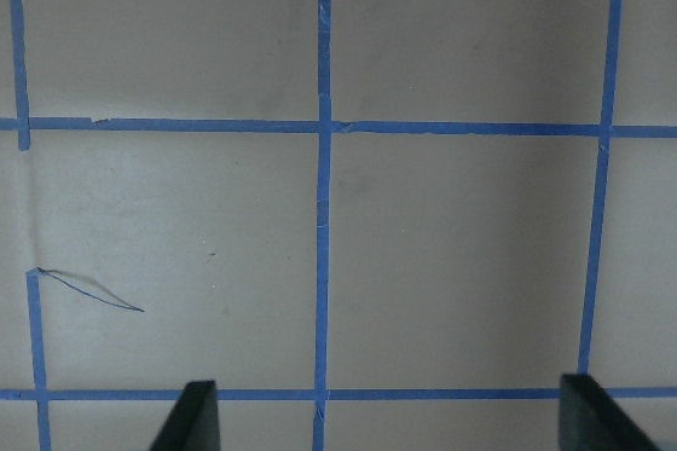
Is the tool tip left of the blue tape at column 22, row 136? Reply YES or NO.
NO
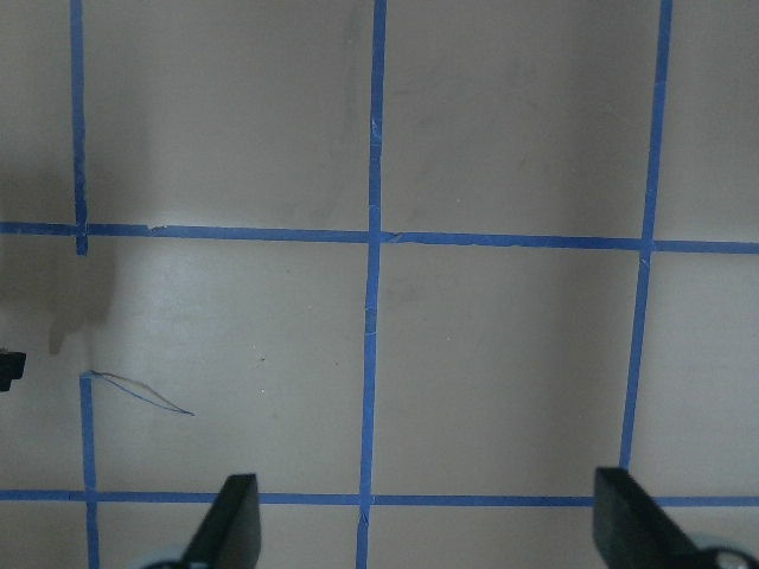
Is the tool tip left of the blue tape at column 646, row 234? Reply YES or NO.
YES
